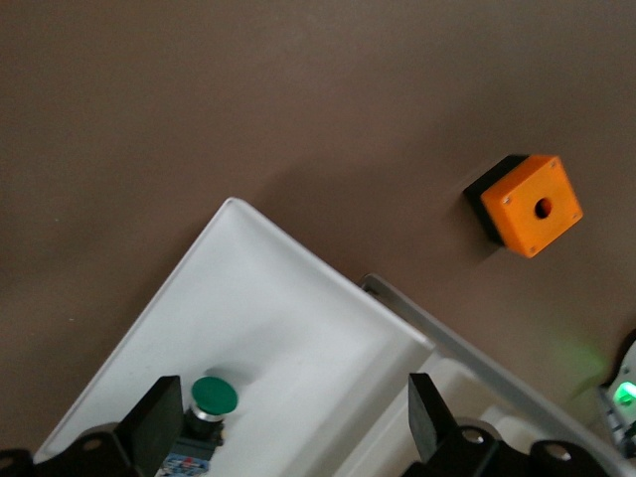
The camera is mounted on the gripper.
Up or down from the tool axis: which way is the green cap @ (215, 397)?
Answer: Down
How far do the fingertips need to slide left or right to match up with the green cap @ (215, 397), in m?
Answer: Left 0.070 m
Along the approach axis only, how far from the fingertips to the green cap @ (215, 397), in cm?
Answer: Around 12.8 cm
